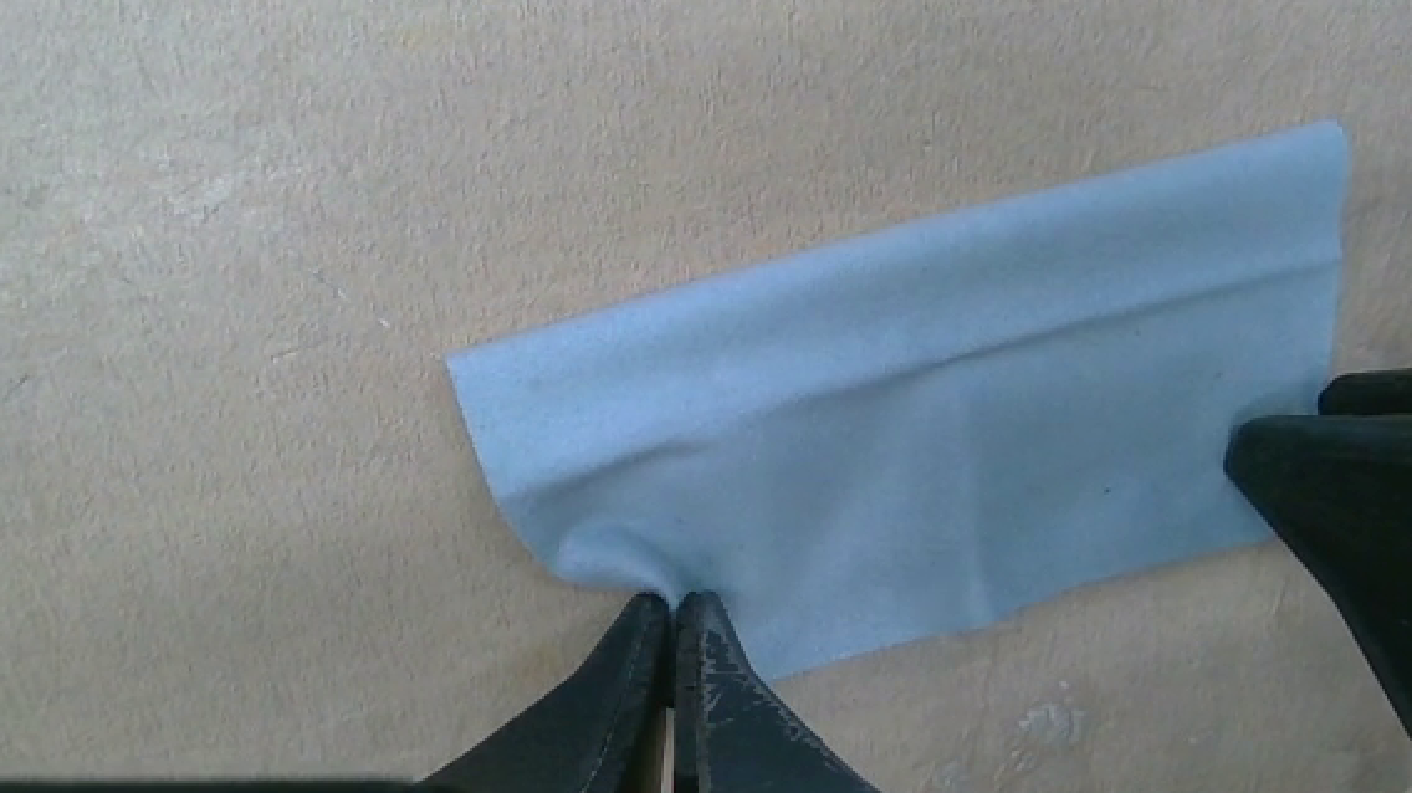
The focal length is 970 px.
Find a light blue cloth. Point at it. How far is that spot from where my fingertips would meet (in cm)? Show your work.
Where the fingertips would meet: at (674, 613), depth ≈ 14.8 cm
Light blue cloth: at (906, 431), depth ≈ 15.0 cm
Ahead = object depth - fingertip depth = 15.0 - 14.8 = 0.2 cm
Right of the fingertips ≈ 3.6 cm
Down from the fingertips ≈ -2.8 cm
Distance = √(ahead² + right² + down²) = √(0.2² + 3.6² + (-2.8)²) = 4.6 cm
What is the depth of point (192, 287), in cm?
12.9
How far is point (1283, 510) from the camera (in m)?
0.150
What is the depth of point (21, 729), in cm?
14.0
